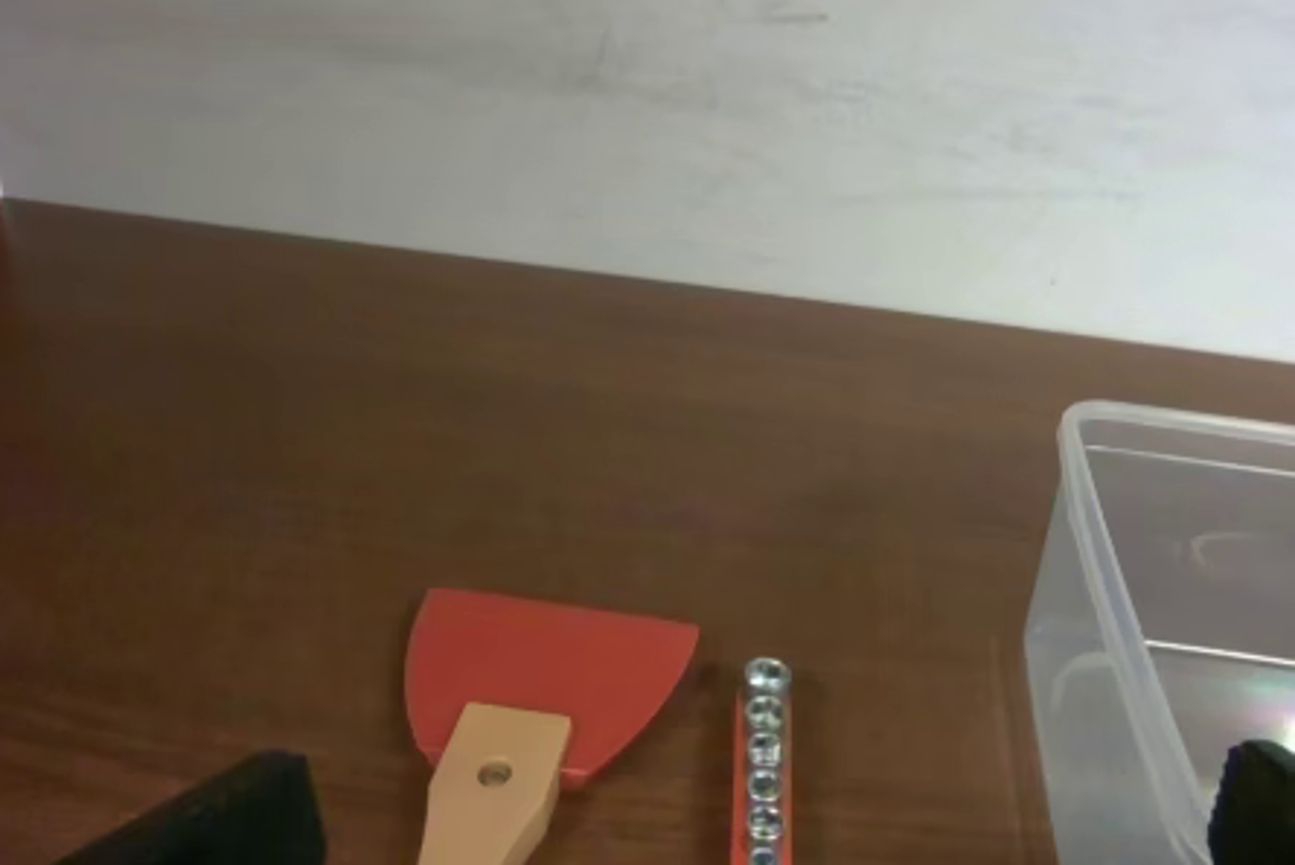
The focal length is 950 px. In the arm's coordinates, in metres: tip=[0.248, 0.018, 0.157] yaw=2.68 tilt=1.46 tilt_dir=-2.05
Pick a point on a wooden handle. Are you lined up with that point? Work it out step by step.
Wooden handle: pixel (496, 776)
Where the gripper would land if lowered vertically: below the picture
Gap right in the picture ≈ -0.063 m
Gap up in the picture ≈ 0.120 m
Picture right, in the arm's axes = (cos(yaw), sin(yaw)) = (cos(2.68), sin(2.68)) = (-0.895, 0.445)
Picture up, in the arm's axes = (-sin(yaw), cos(yaw)) = (-0.445, -0.895)
Move = gap right × picture right + gap up × picture up = -0.063 × (-0.895, 0.445) + 0.120 × (-0.445, -0.895) = (0.003, -0.135) m
Target = tip + move = (0.248, 0.018) + (0.003, -0.135) = (0.251, -0.117) m
Distance to move = √(0.003² + (-0.135)²) = 0.135 m
Lined up (within 0.02 m)? 0.135 ≥ 0.02, so no
